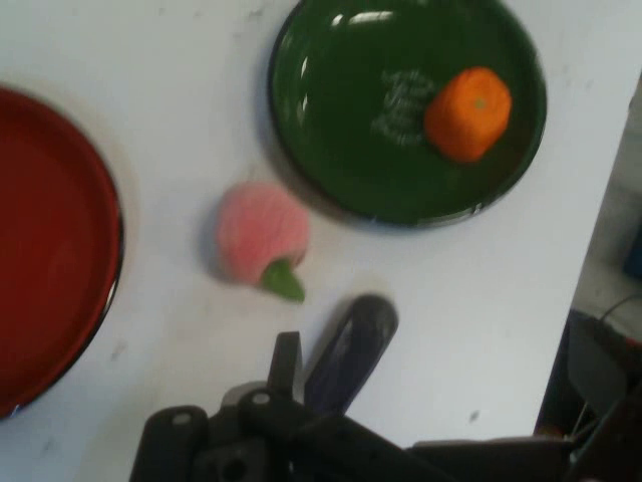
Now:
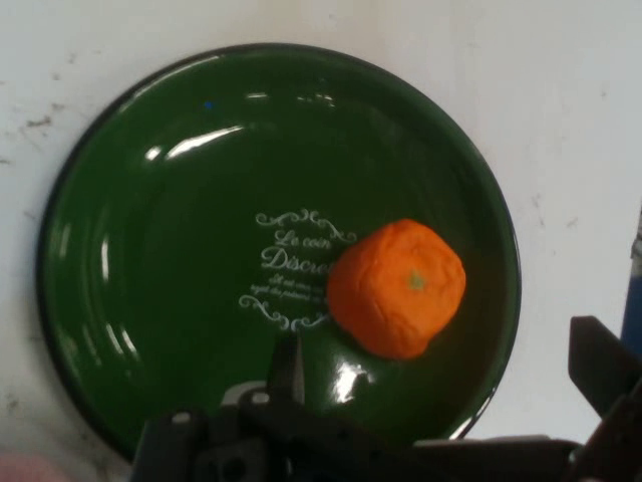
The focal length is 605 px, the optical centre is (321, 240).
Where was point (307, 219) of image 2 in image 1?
[413, 75]
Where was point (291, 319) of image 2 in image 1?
[403, 134]
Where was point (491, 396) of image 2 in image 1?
[522, 173]
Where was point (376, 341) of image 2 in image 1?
[454, 143]
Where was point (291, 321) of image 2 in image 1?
[403, 135]
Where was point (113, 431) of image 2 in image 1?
[311, 174]
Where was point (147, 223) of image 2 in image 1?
[319, 74]
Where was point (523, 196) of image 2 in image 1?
[557, 65]
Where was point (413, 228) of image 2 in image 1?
[480, 72]
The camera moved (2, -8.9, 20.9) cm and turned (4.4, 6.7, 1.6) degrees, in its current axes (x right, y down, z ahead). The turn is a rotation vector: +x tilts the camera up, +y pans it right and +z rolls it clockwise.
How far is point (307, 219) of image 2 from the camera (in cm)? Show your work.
Match in image 1: (413, 75)
Lens distortion: small
Corrected for the turn = (413, 75) rotated by (-4.4, -6.7, -1.6) degrees = (337, 124)
Disparity in y = 124 - 219 = -95 px
Pixels from centre = 124 - 240 = -116 px
Depth = (focal length * move down - pixels from centre * move ahead) / disparity = (605 * (-8.9) - (-116) * 20.9) / (-95) = (-5384.5 - (-2424.4)) / (-95) = -2960.1 / (-95) = 31.2 cm
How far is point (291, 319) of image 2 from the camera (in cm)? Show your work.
Match in image 1: (403, 134)
Lens distortion: small
Corrected for the turn = (403, 134) rotated by (-4.4, -6.7, -1.6) degrees = (329, 181)
Disparity in y = 181 - 319 = -138 px
Pixels from centre = 181 - 240 = -59 px
Depth = (focal length * move down - pixels from centre * move ahead) / disparity = (605 * (-8.9) - (-59) * 20.9) / (-138) = (-5384.5 - (-1233.1)) / (-138) = -4151.4 / (-138) = 30.1 cm
